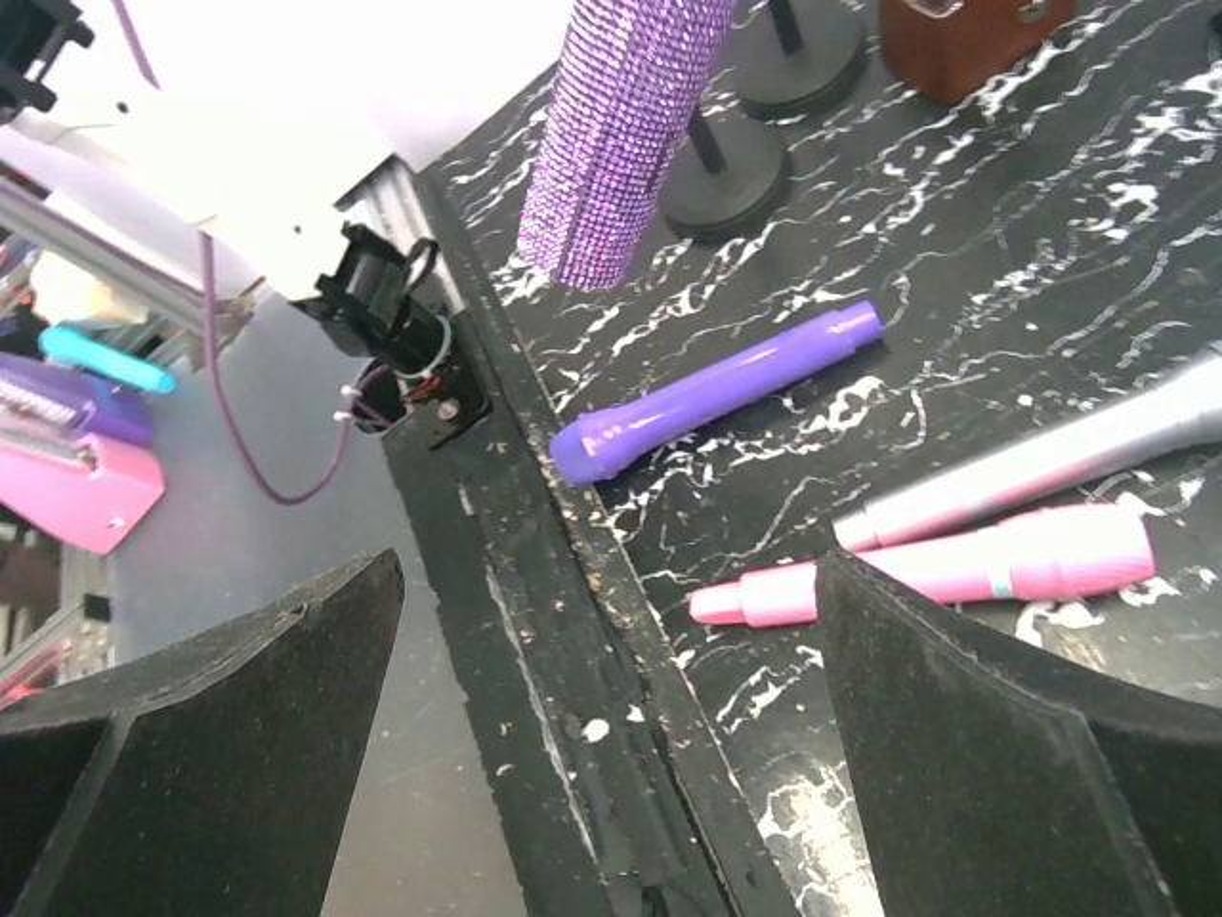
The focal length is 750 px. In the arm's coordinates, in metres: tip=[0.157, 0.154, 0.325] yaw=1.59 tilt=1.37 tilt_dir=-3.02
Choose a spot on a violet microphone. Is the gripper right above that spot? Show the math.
Violet microphone: at (634, 71)
Where the gripper would land: (873, 745)
Error right in the picture ~ 0.018 m (measured in the arm's xy plane; from this camera angle, the point appears left of the landing spot)
Error up in the picture ~ 0.114 m
Picture right, in the arm's axes = (cos(yaw), sin(yaw)) = (cos(1.59), sin(1.59)) = (-0.019, 1.000)
Picture up, in the arm's axes = (-sin(yaw), cos(yaw)) = (-1.000, -0.019)
Move = error right * picture right + error up * picture up = 0.018 * (-0.019, 1.000) + 0.114 * (-1.000, -0.019) = (-0.114, 0.016) m
Target = tip + move = (0.157, 0.154) + (-0.114, 0.016) = (0.043, 0.170) m
Length of the move = sqrt((-0.114)**2 + 0.016**2) = 0.115 m
Lined up (within 0.02 m)? 0.115 >= 0.02, so no
